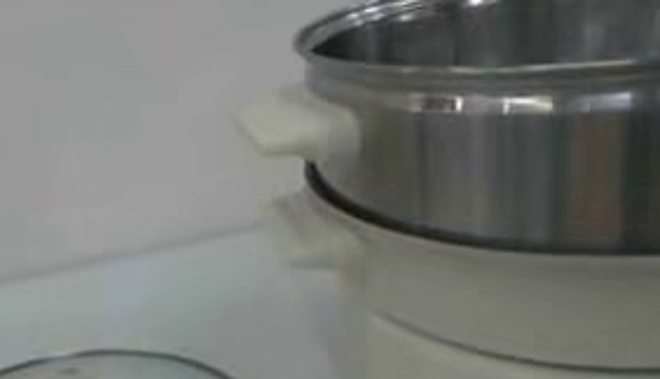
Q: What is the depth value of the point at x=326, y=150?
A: Approximately 0.366m.
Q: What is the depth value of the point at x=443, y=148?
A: Approximately 0.327m.
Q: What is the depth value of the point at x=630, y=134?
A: Approximately 0.297m.
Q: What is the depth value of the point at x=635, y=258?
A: Approximately 0.311m.
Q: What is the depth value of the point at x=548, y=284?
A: Approximately 0.329m.
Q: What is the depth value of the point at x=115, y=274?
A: Approximately 0.666m.
